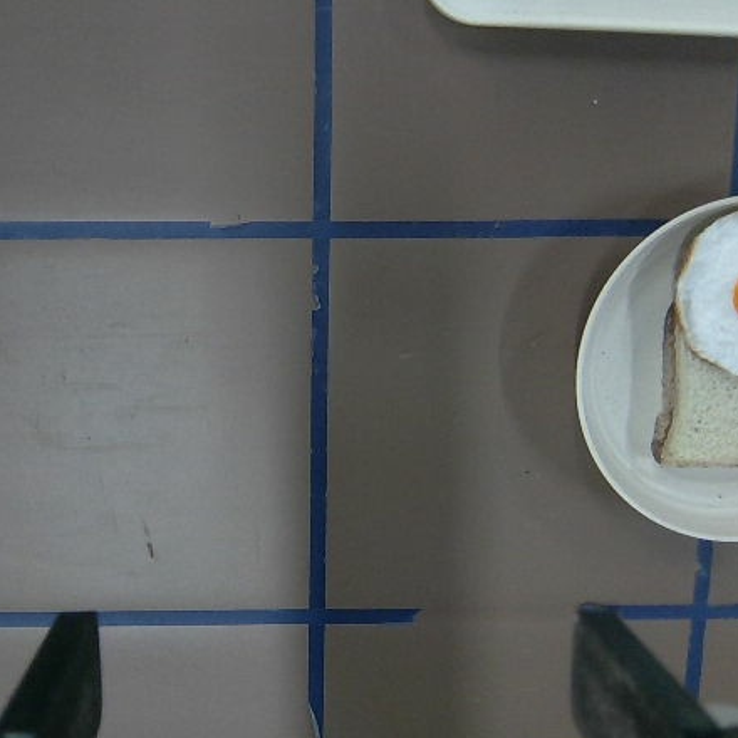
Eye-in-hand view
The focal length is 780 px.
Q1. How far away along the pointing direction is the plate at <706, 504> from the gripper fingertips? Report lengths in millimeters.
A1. ~302 mm

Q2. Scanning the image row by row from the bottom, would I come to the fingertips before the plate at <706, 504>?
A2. yes

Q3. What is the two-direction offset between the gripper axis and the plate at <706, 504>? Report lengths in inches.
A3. 9.8 in right; 2.7 in down

